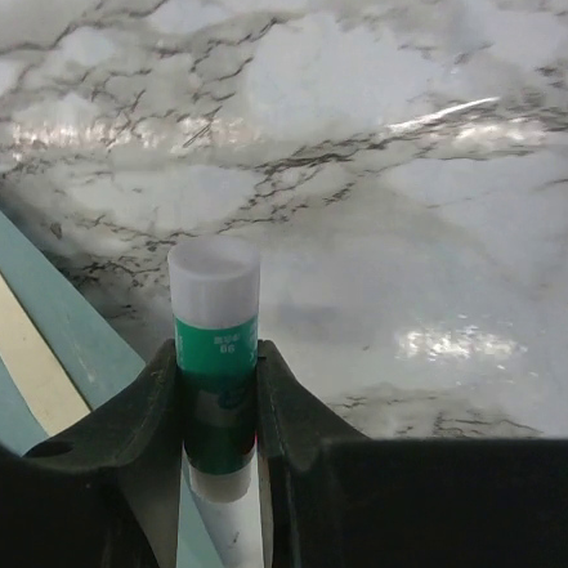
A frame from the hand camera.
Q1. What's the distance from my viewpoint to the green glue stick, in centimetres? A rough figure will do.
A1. 10

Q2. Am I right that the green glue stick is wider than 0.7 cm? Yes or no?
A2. Yes

